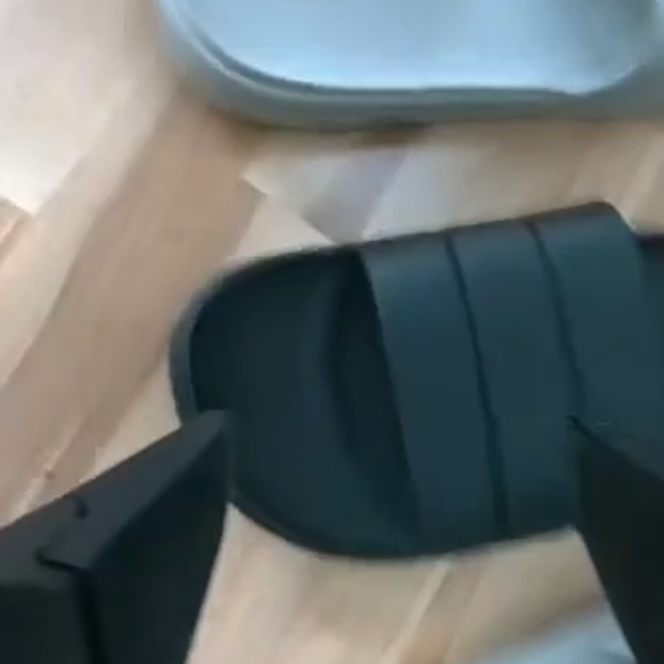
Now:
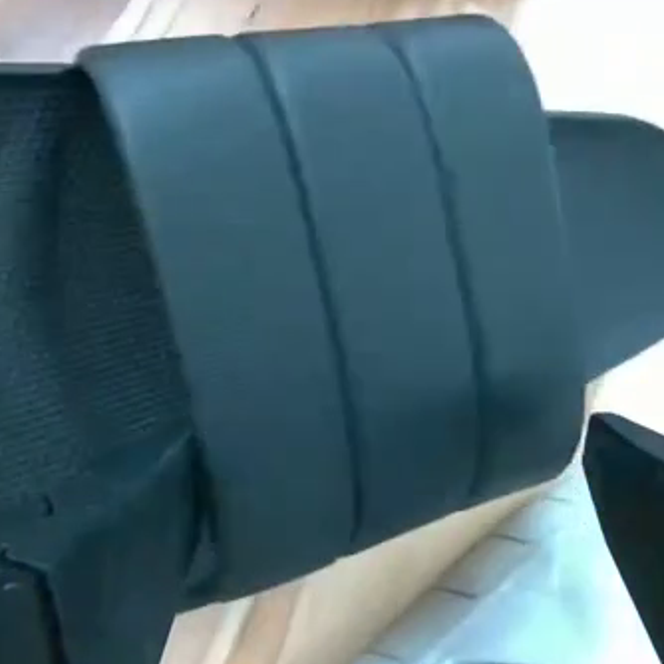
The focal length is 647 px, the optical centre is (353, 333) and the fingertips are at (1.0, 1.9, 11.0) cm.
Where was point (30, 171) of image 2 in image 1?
[328, 310]
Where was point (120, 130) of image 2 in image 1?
[375, 295]
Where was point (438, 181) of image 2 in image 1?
[559, 326]
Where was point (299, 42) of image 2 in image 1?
[476, 234]
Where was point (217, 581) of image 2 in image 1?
[415, 543]
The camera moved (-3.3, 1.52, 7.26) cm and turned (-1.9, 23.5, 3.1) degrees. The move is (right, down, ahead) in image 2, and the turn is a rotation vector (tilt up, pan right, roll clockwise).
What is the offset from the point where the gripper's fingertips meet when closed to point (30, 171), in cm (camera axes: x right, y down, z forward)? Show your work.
In image 1: (328, 310)
Lens distortion: small
Without the rotation = (328, 310) rotated by (1.9, -23.5, -3.1) degrees = (39, 294)
Shift in y = 294 - 171 = 123 px
Pixels from centre = 294 - 333 = -39 px
Depth = (focal length * move down - pixels from centre * move ahead) / shift = (647 * 1.52 - (-39) * 7.26) / 123 = (983.44 - (-283.14)) / 123 = 1266.58 / 123 = 10.3 cm
Right of the camera = (x - centre x) * depth / focal length = (30 - 353) * 10.3 / 647 = -5.1 cm
Down from the camera = (y - centre y) * depth / focal length = (171 - 333) * 10.3 / 647 = -2.6 cm
Offset = (right, down, depth) - fingertips = (-5.1, -2.6, 10.3) - (1.0, 1.9, 11.0) = (-6.1, -4.5, -0.7) cm
Between the fingers? no
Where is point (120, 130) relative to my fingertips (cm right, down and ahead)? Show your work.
In image 1: (375, 295)
Lens distortion: small
Without the rotation = (375, 295) rotated by (1.9, -23.5, -3.1) degrees = (94, 276)
Shift in y = 276 - 130 = 146 px
Pixels from centre = 276 - 333 = -57 px
Depth = (focal length * move down - pixels from centre * move ahead) / shift = (647 * 1.52 - (-57) * 7.26) / 146 = (983.44 - (-413.82)) / 146 = 1397.26 / 146 = 9.6 cm
Right of the camera = (x - centre x) * depth / focal length = (120 - 353) * 9.6 / 647 = -3.5 cm
Down from the camera = (y - centre y) * depth / focal length = (130 - 333) * 9.6 / 647 = -3.0 cm
Offset = (right, down, depth) - fingertips = (-3.5, -3.0, 9.6) - (1.0, 1.9, 11.0) = (-4.5, -4.9, -1.4) cm
Between the fingers? no
